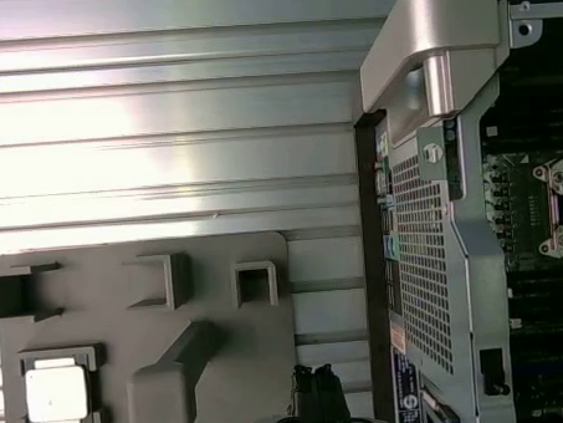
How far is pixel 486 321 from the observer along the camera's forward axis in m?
0.204

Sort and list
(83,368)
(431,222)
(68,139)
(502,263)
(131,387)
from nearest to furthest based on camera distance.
(502,263) → (131,387) → (431,222) → (83,368) → (68,139)

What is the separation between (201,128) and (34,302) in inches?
7.11

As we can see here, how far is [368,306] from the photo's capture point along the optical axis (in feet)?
1.167

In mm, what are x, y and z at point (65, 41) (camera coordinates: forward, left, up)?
(378, 165, 129)

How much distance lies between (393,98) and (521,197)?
0.141 meters

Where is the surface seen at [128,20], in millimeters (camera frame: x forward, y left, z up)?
(379, 116, 145)

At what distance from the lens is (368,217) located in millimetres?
356

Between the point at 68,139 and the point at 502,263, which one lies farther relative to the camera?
the point at 68,139

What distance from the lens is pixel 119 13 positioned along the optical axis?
14.92 inches

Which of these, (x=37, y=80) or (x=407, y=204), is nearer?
(x=407, y=204)

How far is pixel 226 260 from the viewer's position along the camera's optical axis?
14.54 inches

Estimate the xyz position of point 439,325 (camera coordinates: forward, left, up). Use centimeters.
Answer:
(24.7, -8.0, -5.8)

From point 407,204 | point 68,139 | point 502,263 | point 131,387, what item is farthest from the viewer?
point 68,139

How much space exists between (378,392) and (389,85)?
0.720 ft

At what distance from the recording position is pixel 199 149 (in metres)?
0.376

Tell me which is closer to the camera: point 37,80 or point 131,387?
point 131,387

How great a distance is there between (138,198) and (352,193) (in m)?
0.162

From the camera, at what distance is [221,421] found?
1.192 ft

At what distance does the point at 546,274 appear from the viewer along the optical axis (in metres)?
0.355

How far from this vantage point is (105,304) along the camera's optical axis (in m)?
0.365

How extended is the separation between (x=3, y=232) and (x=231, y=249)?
6.86 inches

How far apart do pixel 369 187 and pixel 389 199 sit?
2.9 centimetres
